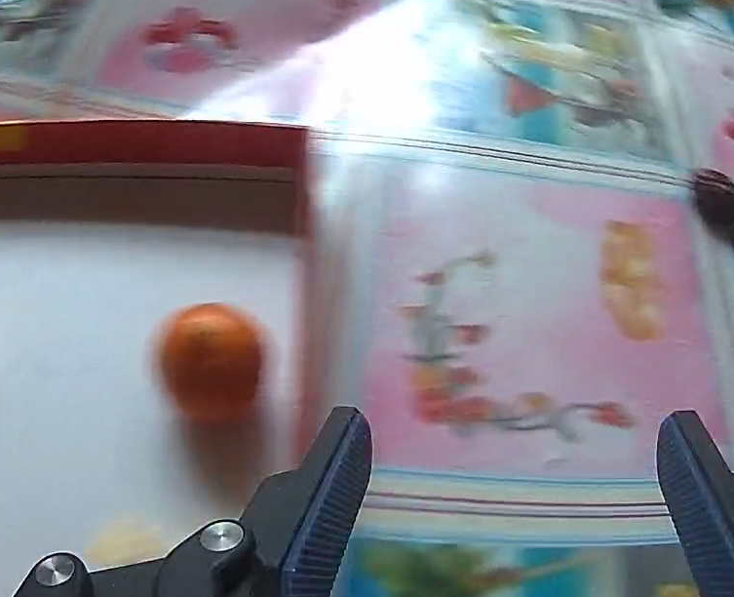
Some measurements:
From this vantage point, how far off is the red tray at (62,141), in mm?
213 mm.
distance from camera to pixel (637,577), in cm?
16 cm.
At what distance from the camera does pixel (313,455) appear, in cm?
11 cm.
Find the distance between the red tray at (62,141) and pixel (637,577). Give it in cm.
26 cm.
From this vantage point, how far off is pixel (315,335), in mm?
203 mm.
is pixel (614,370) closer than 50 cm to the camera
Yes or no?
Yes.
